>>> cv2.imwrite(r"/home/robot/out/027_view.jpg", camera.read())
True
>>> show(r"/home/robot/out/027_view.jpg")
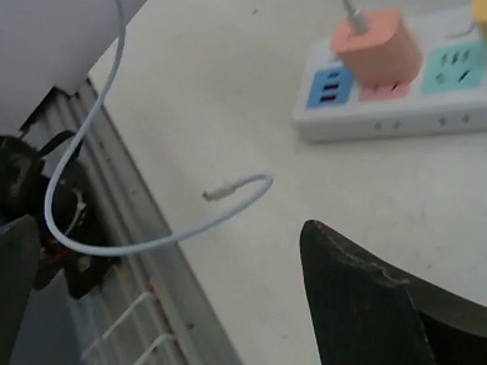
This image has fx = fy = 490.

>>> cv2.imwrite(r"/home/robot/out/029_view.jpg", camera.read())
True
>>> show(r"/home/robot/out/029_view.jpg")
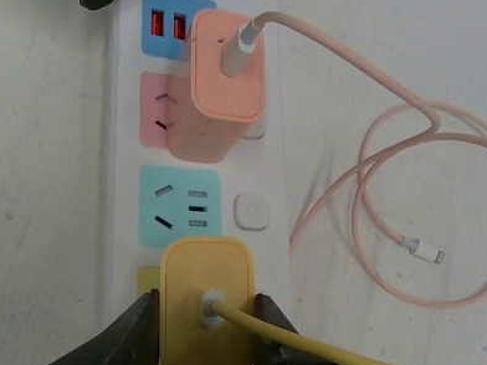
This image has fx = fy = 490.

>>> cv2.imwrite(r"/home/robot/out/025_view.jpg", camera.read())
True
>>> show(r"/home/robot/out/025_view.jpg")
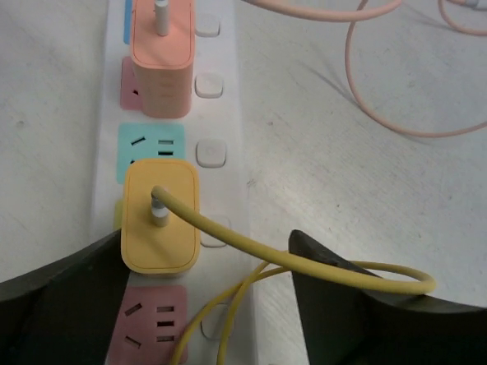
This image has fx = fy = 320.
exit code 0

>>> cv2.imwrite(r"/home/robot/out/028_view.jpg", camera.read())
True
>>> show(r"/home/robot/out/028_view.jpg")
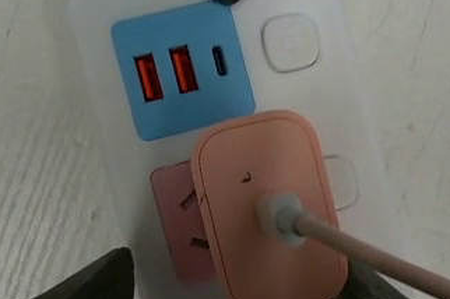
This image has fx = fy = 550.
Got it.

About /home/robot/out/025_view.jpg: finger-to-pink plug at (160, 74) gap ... 7 centimeters.
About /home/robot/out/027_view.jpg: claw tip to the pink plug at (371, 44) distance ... 21 centimeters.
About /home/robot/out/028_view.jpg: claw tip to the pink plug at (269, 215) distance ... 4 centimeters.
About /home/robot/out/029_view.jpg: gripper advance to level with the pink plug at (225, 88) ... 7 centimeters.
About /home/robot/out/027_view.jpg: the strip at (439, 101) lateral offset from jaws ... Right by 16 centimeters.
